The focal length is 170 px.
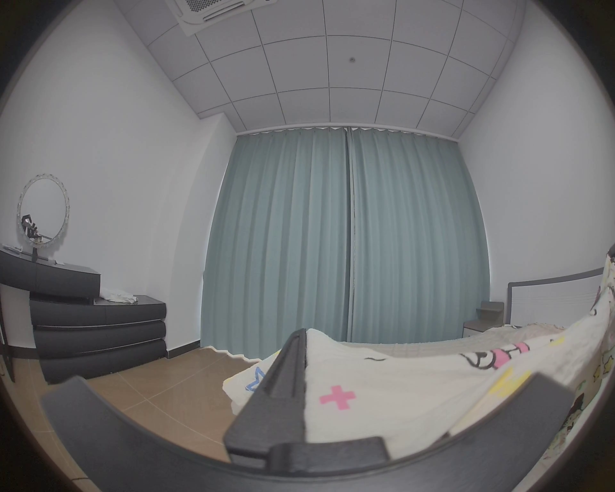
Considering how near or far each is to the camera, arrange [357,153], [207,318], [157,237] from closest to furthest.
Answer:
[157,237] → [207,318] → [357,153]

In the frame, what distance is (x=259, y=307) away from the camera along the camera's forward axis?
1606 mm

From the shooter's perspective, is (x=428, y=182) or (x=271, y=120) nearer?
(x=428, y=182)

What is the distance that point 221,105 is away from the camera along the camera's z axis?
1.608 meters

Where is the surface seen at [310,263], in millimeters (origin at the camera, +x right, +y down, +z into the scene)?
(37, 170, 1616)

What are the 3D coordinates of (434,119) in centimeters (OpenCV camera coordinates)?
(167.8, -166.1, 150.2)

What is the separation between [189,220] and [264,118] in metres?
1.657

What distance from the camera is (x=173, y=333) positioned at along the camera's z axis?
4.018 ft

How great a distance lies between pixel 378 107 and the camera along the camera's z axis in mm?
1564

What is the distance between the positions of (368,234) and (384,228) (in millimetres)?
186

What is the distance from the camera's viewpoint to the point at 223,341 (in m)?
1.558

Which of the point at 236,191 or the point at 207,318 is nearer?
the point at 207,318

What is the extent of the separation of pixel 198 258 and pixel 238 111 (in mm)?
1960

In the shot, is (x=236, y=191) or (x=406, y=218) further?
(x=236, y=191)

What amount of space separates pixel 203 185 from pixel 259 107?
48.39 inches

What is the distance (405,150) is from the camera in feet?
5.763

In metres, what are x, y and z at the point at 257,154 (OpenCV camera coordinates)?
(-0.666, -1.232, 2.006)

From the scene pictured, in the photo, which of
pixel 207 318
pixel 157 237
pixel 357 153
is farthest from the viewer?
pixel 357 153

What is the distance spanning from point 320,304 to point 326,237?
0.655 m

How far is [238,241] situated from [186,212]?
0.635 meters

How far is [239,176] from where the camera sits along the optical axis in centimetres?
195.1

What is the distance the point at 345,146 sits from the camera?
1.866 m

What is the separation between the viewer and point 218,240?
1.778 metres
